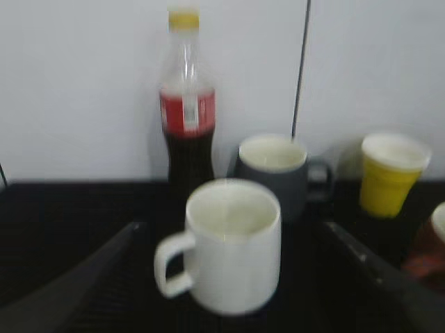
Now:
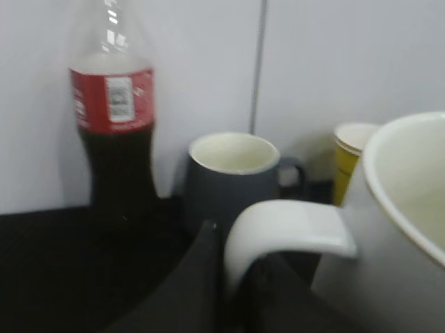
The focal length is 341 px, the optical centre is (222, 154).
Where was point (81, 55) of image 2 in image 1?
[167, 83]
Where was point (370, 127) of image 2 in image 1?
[395, 139]
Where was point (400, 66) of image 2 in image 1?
[431, 86]
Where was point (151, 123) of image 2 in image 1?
[211, 129]
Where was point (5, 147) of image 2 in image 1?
[114, 136]
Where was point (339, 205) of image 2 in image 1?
[359, 201]
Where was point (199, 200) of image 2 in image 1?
hidden
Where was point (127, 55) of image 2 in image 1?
[197, 82]
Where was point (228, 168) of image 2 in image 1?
[267, 164]
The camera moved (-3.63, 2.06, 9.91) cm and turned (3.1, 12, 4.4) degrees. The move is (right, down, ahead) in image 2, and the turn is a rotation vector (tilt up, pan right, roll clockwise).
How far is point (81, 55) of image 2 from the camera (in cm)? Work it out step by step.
Same point in image 1: (167, 83)
Lens distortion: small
Without the rotation = (167, 83) rotated by (-3.1, -12, -4.4) degrees = (86, 106)
Parallax in y = 106 − 55 = 51 px
Pixels from centre = 106 − 154 = -48 px
Depth = (focal length × move down − pixels from centre × move ahead) / parallax = (341 × 2.06 − (-48) × 9.91) / 51 = (702.46 − (-475.68)) / 51 = 1178.14 / 51 = 23.1 cm
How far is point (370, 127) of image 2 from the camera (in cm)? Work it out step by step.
Same point in image 1: (395, 139)
Lens distortion: small
Without the rotation = (395, 139) rotated by (-3.1, -12, -4.4) degrees = (312, 148)
Parallax in x = 312 − 370 = -58 px
Pixels from centre = 312 − 222 = 90 px
Depth = (focal length × move right − pixels from centre × move ahead) / parallax = (341 × (-3.63) − 90 × 9.91) / (-58) = (-1237.83 − 891.9) / (-58) = -2129.73 / (-58) = 36.7 cm
